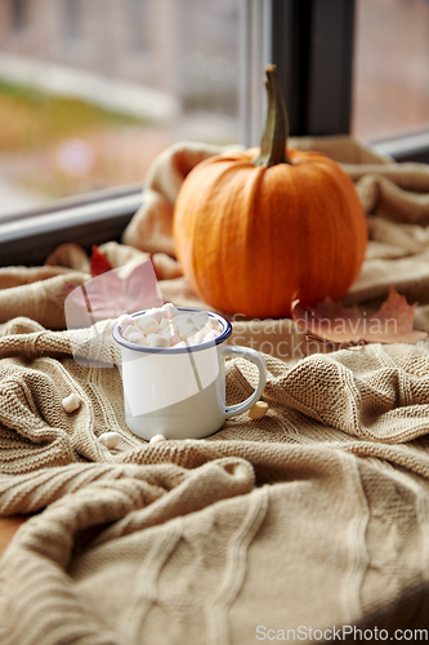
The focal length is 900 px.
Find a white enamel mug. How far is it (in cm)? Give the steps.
Location: (182, 385)
Opposite edges: (124, 395), (266, 370)
Size in the image = sqrt((266 - 124)^2 + (395 - 370)^2) = 144 px
Physical size ≈ 10.2 cm
Depth = focal length * physical size / size in the image = 900 * 10.2 / 144 = 63.8 cm
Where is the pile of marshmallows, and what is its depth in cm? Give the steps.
Location: (169, 328)
Opposite edges: (120, 327), (222, 328)
Size in the image = sqrt((222 - 120)^2 + (328 - 327)^2) = 102 px
Physical size ≈ 7.4 cm
Depth = focal length * physical size / size in the image = 900 * 7.4 / 102 = 65.3 cm
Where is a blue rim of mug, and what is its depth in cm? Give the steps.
Location: (171, 348)
Opposite edges: (114, 339), (231, 330)
Size in the image = sqrt((231 - 114)^2 + (339 - 330)^2) = 117 px
Physical size ≈ 8.6 cm
Depth = focal length * physical size / size in the image = 900 * 8.6 / 117 = 66.2 cm
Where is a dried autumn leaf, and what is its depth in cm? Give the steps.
Location: (358, 324)
Opposite edges: (294, 319), (427, 334)
Size in the image = sqrt((427 - 294)^2 + (334 - 319)^2) = 134 px
Physical size ≈ 12.2 cm
Depth = focal length * physical size / size in the image = 900 * 12.2 / 134 = 81.9 cm
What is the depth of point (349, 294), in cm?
87.8
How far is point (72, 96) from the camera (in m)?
0.923
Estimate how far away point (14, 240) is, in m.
0.884
